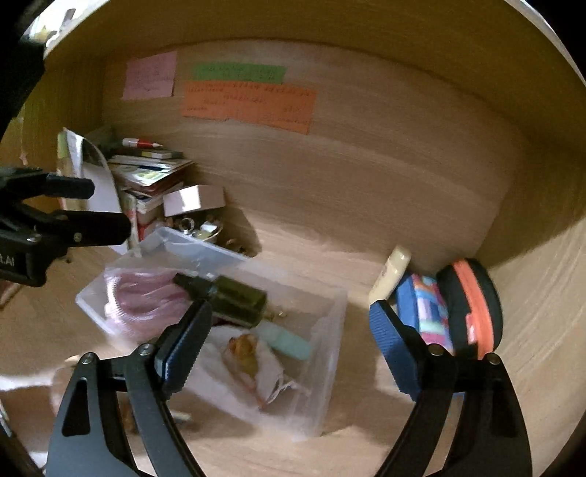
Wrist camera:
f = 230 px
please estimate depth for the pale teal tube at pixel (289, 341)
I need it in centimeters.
25.5
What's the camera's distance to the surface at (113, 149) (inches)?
11.6
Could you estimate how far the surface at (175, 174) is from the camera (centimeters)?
31.0
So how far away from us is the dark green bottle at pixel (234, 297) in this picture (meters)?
0.203
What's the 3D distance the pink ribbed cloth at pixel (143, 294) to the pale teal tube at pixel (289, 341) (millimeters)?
174
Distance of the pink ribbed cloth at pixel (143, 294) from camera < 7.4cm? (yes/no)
No.
